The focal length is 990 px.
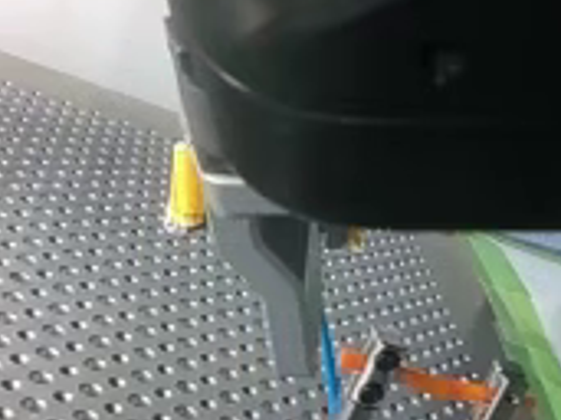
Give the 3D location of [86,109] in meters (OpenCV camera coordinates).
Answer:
(-0.135, -0.070, 0.746)

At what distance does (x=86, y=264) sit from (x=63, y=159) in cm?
13.5

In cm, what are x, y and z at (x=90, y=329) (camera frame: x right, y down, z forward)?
(-8.6, 5.5, 47.0)

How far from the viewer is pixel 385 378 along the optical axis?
0.17 metres

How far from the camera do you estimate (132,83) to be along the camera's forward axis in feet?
4.10

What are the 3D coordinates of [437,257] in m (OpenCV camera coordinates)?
(0.115, 0.034, 0.727)

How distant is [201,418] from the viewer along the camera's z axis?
43.5cm

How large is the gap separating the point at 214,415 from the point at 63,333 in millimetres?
79

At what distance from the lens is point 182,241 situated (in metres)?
0.60

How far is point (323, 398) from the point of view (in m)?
0.49

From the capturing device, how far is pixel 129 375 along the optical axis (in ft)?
1.47

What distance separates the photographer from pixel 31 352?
0.44 meters

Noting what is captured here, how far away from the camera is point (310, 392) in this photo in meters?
0.49

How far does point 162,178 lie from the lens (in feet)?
2.22
